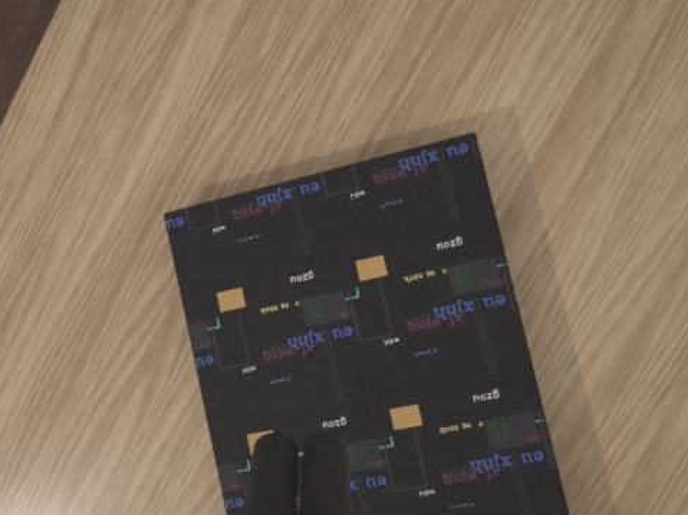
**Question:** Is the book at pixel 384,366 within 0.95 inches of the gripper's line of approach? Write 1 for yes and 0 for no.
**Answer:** 0

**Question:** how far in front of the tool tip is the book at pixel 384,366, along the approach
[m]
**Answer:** 0.094 meters

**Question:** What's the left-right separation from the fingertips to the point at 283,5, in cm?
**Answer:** left by 1.2 centimeters

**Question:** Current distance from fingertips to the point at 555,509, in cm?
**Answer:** 15.2 centimeters

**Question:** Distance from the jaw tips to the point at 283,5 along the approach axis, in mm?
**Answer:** 188 millimeters

